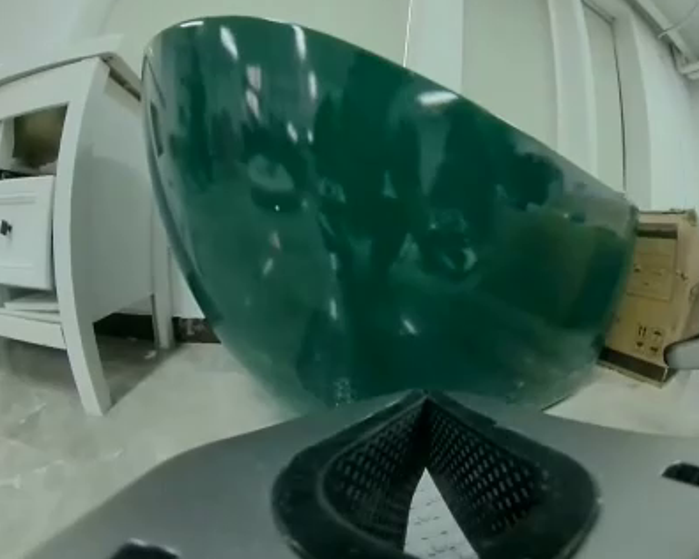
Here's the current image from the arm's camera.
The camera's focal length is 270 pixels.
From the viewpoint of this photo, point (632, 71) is 97.3 cm away.
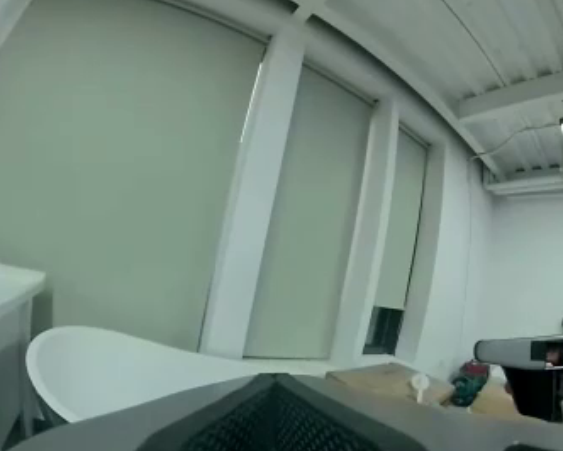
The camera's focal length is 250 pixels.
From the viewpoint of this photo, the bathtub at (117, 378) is 82.8 cm away.
